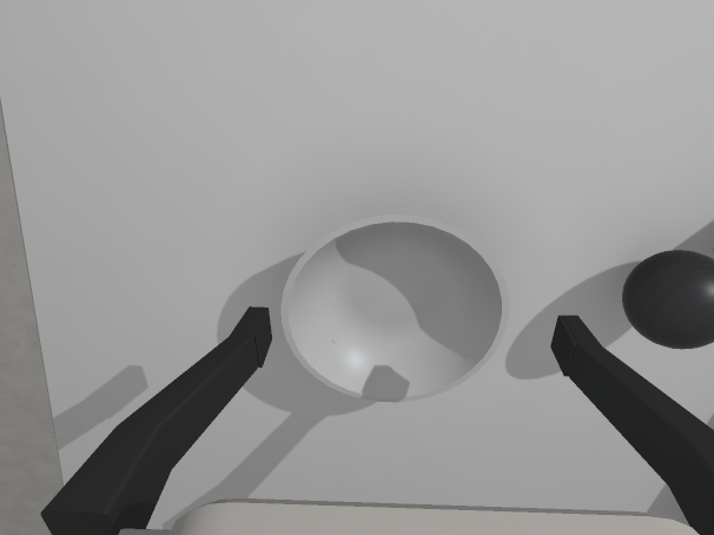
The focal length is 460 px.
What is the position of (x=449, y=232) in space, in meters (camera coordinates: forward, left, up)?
(0.178, -0.036, 0.013)

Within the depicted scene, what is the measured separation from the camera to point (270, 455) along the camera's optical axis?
0.927 feet

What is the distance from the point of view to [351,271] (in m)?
0.214

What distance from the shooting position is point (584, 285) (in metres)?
0.219

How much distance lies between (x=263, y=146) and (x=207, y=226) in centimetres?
4.6

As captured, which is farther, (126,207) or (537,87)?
(126,207)

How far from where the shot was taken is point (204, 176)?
0.649 ft

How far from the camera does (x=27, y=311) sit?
4.199 feet

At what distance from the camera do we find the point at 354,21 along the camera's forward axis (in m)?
0.168

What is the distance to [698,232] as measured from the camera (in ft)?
0.668

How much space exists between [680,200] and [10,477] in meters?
2.074

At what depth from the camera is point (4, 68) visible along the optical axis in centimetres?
18.0

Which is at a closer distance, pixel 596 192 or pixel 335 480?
pixel 596 192

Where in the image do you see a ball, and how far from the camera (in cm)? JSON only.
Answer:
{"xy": [681, 299], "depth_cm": 17.8}

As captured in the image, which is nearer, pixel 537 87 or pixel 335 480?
pixel 537 87

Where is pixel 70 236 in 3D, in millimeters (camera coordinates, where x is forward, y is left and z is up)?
(213, 128, 14)

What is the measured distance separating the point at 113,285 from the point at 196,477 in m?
0.141

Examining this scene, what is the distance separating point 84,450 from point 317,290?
0.189 m
